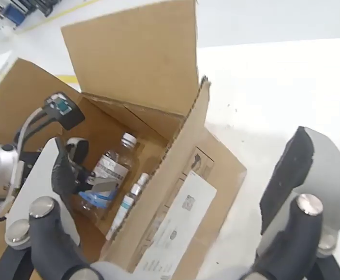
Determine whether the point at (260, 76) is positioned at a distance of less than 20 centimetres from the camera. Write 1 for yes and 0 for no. 0
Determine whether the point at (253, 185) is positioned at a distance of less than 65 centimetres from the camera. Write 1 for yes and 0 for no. 1
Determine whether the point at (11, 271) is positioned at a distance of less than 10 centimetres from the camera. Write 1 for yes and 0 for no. 1
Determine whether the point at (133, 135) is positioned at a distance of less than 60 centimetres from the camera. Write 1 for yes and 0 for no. 1
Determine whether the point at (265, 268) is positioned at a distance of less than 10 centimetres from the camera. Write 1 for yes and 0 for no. 1
